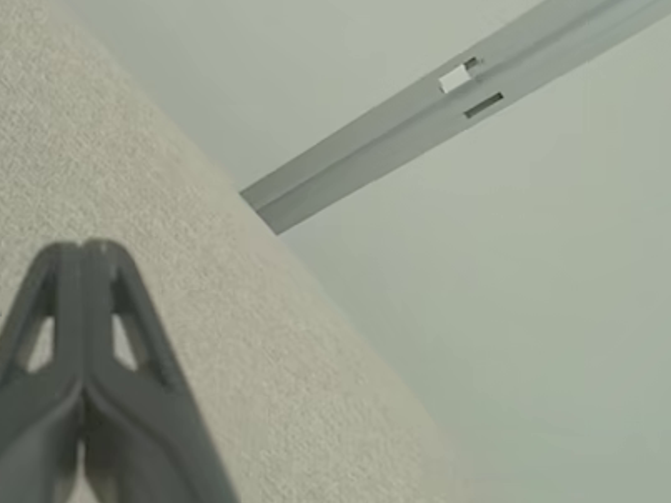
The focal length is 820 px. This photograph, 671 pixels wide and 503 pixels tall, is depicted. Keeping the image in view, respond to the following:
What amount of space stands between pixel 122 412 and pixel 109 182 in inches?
10.81

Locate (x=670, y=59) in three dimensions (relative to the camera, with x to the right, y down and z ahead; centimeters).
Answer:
(27.4, -16.6, 79.8)

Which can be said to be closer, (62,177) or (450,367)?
(62,177)

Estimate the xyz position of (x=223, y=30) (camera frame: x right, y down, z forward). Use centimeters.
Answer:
(-9.3, -20.0, 72.6)

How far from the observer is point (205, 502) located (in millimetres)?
68

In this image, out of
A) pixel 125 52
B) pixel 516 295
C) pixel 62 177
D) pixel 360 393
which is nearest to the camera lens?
pixel 62 177

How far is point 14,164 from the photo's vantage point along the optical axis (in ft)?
0.910

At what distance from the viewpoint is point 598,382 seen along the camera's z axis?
3.367 ft

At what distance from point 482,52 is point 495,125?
0.271ft

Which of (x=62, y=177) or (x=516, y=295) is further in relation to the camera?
(x=516, y=295)

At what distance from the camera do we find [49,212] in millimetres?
283

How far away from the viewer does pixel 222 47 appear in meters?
0.735

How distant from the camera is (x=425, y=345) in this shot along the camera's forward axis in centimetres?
97.8

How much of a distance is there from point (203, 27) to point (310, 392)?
42.6 centimetres

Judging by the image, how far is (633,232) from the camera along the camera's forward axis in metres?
0.907

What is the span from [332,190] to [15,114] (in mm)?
562

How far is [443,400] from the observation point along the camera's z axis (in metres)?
1.027

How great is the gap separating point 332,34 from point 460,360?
1.392 ft

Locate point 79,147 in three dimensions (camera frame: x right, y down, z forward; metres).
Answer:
(-0.103, -0.045, 0.327)

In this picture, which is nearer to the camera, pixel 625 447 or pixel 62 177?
pixel 62 177

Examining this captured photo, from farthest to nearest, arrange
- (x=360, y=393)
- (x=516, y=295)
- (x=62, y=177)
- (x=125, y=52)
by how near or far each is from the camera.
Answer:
1. (x=516, y=295)
2. (x=125, y=52)
3. (x=360, y=393)
4. (x=62, y=177)

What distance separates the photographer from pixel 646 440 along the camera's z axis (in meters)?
1.084

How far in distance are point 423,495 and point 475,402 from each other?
579 mm
